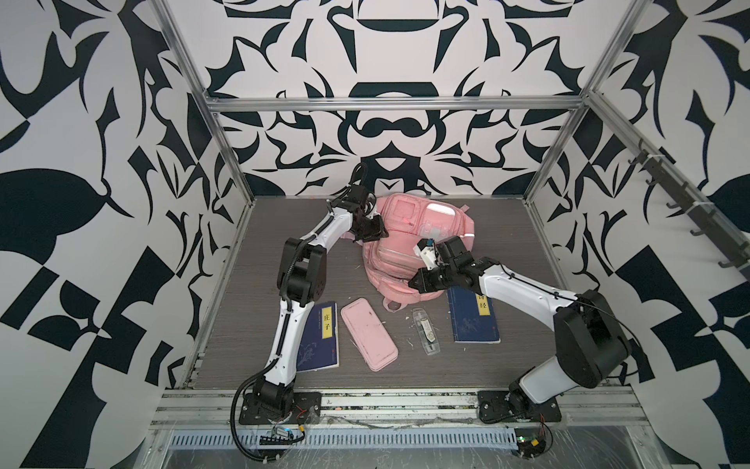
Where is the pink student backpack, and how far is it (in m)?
(391, 264), 0.978 m
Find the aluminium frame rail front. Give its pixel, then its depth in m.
(175, 406), 0.767 m
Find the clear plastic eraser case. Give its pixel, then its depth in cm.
(427, 334), 86.6 cm
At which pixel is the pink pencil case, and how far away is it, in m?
(359, 316), 0.893 m
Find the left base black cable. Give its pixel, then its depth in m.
(233, 410), 0.705 m
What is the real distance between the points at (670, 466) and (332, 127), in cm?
128.5
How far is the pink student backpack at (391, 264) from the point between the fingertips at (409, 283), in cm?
11.9
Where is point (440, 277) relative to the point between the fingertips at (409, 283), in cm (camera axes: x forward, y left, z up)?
-11.8, -6.6, 3.8
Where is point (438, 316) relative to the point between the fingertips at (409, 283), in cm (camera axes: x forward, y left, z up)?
3.6, -9.3, -10.7
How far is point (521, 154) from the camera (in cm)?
114.0
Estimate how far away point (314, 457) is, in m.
0.688
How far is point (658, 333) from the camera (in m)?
0.715
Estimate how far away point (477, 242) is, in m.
1.090
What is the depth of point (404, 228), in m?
1.080
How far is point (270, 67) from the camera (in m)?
0.882
